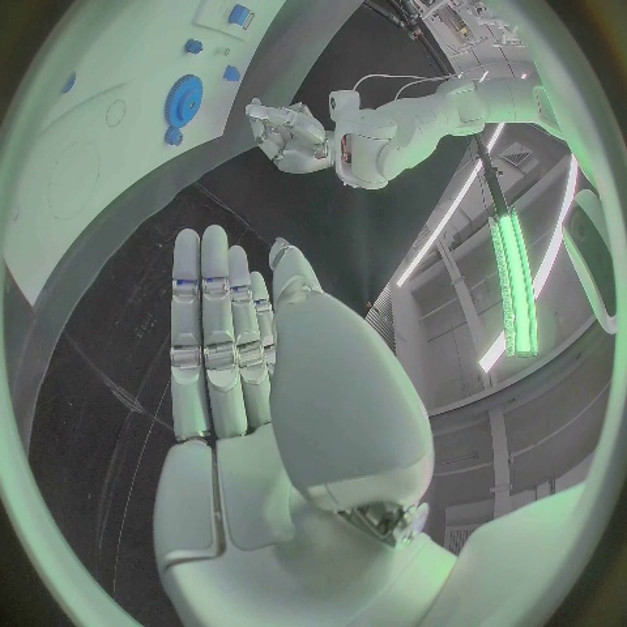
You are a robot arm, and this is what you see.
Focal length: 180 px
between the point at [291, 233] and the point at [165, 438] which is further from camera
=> The point at [291, 233].
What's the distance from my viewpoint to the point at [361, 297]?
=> Approximately 134.5 cm.
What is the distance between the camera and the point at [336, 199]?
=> Approximately 95.4 cm.
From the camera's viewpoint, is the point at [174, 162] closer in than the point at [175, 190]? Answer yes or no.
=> Yes.
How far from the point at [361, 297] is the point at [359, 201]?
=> Approximately 58.9 cm.
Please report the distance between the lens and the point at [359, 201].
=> Approximately 97.7 cm.
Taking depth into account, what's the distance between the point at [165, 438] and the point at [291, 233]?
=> Approximately 103.4 cm.
